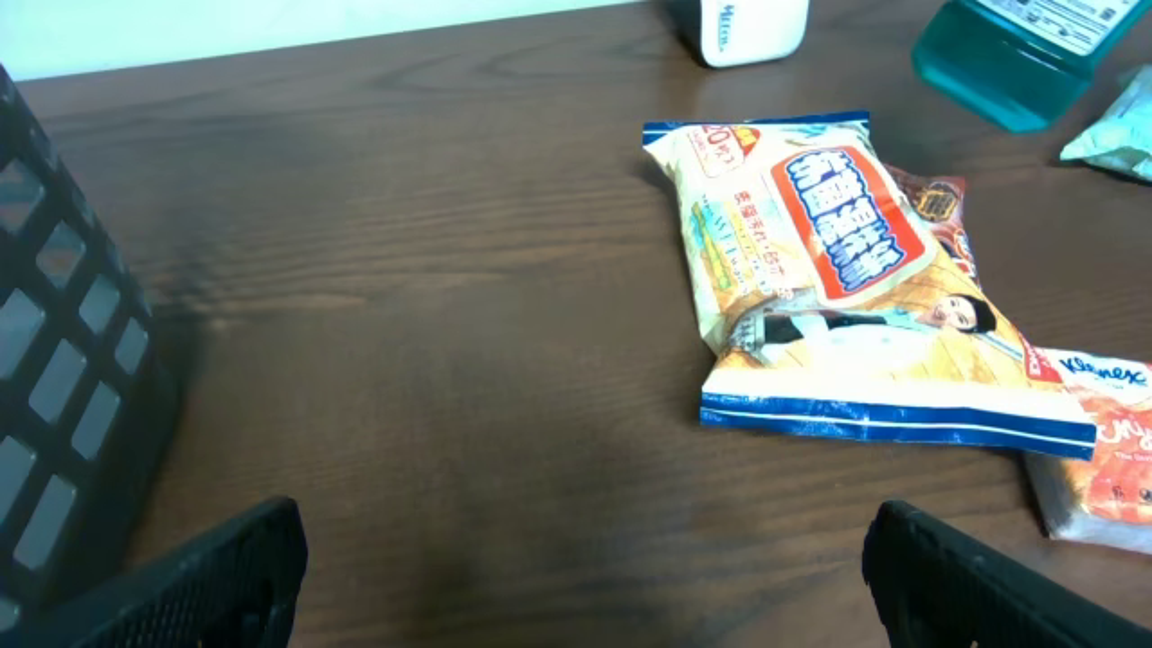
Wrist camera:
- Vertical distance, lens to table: 22 cm
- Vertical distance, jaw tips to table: 12 cm
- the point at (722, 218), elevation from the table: 4 cm
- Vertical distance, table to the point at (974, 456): 0 cm
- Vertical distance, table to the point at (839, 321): 5 cm
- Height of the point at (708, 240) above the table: 3 cm
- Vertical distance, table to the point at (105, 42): 2 cm
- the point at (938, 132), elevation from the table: 0 cm
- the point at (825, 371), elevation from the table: 5 cm
